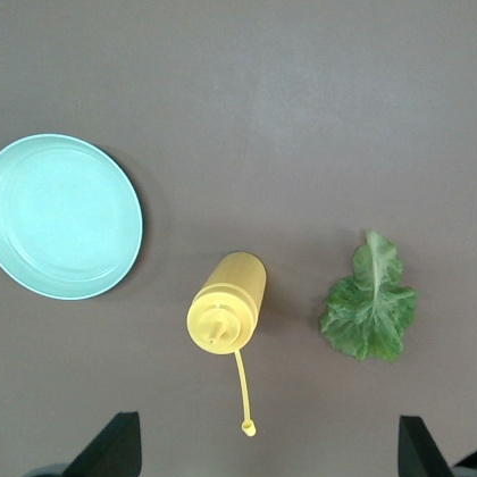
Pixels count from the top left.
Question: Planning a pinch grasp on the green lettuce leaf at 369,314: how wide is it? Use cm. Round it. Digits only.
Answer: 11

